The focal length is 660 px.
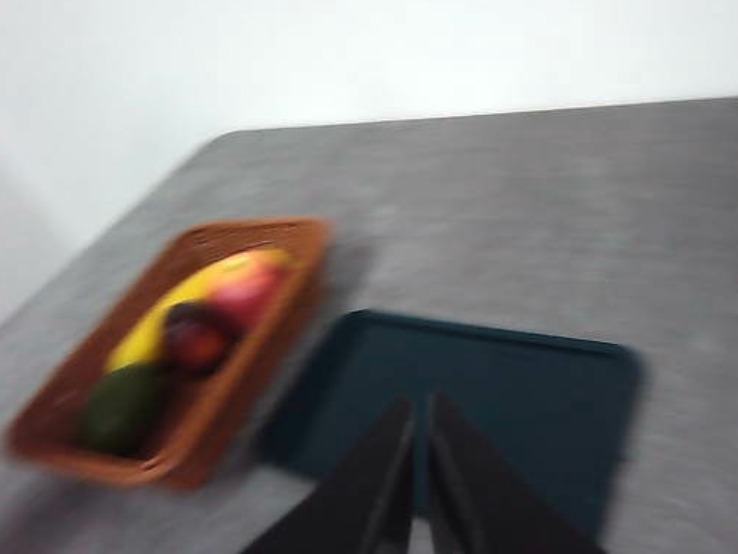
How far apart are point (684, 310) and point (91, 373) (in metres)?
0.50

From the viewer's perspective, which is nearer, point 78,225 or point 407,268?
point 407,268

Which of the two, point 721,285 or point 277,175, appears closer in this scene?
point 721,285

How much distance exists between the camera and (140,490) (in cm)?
54.5

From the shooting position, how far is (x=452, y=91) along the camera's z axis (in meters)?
0.82

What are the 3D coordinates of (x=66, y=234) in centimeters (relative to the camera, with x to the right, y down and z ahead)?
(-57.2, -8.2, 131.1)

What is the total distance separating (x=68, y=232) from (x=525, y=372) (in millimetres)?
1097

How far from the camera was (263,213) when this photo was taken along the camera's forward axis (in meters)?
0.82

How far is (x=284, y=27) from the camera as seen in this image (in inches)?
34.00

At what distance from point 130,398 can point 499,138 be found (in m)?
0.48

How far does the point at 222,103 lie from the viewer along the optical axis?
3.281 ft

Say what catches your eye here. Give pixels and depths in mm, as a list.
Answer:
- avocado (121, 409): 543 mm
- dark tray (524, 394): 470 mm
- banana (153, 325): 623 mm

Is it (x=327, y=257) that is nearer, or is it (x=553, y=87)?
(x=327, y=257)

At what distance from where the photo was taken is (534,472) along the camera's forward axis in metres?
0.42

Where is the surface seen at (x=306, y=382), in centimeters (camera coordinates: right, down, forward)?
(-5.2, 8.8, 56.2)

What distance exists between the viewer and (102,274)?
0.85m

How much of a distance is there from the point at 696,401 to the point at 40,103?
45.81 inches

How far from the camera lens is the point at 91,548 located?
20.31 inches
